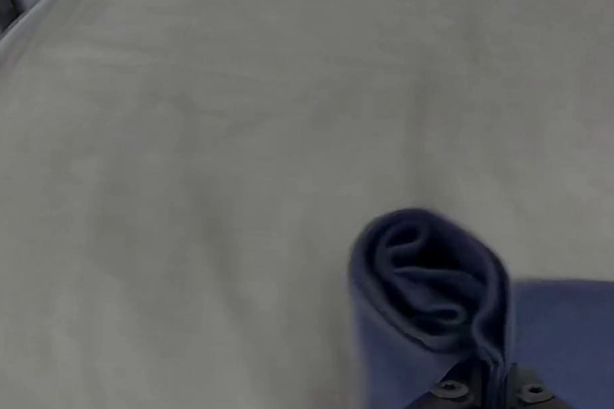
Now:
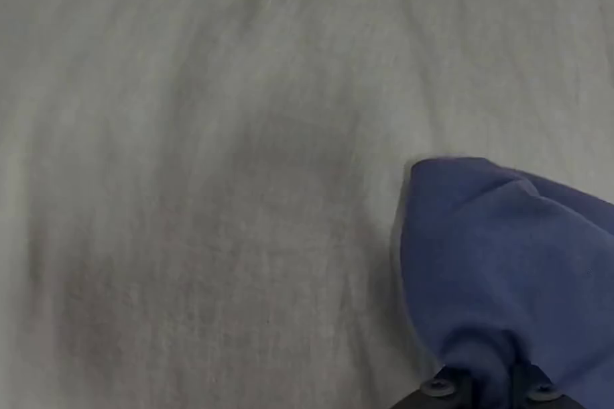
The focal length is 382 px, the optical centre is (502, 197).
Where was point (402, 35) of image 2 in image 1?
[528, 225]
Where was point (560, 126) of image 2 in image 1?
out of view
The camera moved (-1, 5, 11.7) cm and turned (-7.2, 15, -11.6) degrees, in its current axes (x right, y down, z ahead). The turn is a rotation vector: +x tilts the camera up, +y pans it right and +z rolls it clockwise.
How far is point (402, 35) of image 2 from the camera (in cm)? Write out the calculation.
Match in image 1: (528, 225)
Lens distortion: too large to triangulate
Depth ~ 14.8 cm
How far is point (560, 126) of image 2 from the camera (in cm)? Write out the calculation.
Match in image 1: out of view, so can't triangulate
Depth ~ 18.7 cm
